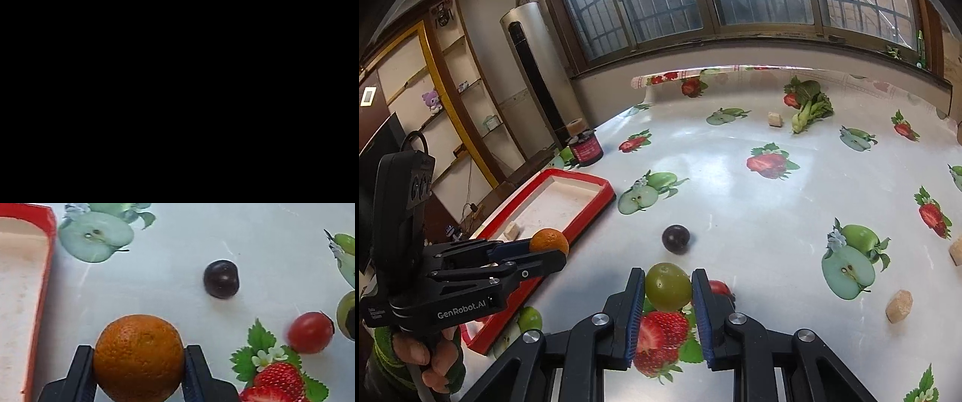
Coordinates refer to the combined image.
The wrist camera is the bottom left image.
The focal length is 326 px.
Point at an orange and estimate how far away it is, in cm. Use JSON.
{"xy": [139, 361], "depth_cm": 10.5}
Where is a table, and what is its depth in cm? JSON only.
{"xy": [207, 221], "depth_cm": 29.1}
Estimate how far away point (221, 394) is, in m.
0.090
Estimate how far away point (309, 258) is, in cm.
28.3
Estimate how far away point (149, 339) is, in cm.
10.9
